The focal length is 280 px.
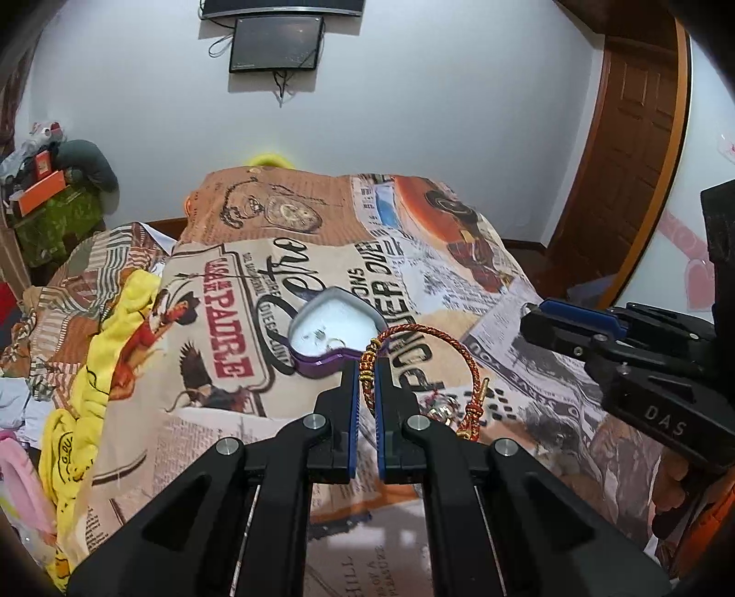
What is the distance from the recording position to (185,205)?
0.54 meters

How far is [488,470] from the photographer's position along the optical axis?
0.199 feet

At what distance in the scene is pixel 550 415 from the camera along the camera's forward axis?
0.22 meters

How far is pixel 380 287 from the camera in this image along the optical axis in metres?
0.38

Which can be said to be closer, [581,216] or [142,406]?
[142,406]

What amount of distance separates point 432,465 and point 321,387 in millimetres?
215

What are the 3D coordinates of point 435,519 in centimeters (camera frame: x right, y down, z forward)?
(1.5, 4.8, 4.5)

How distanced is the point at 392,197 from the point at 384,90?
2.696 feet

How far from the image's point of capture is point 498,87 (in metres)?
1.17

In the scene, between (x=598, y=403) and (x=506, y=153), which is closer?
(x=598, y=403)

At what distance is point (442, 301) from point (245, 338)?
239mm

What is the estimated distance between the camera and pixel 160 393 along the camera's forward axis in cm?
21.9

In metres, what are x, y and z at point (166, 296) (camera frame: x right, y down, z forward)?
(-0.265, 0.000, 0.304)

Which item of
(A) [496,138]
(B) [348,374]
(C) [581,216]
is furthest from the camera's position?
(C) [581,216]

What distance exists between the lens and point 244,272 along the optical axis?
14.99 inches

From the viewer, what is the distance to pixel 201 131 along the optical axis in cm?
101.4

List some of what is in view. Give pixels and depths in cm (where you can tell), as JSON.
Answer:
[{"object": "newspaper-print cover", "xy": [460, 284]}, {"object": "red-and-gold braided bracelet", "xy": [452, 348]}, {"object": "purple heart-shaped tin", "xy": [336, 328], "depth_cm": 28.9}, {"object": "wooden door", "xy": [629, 151]}]

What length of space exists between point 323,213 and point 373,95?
0.93 meters
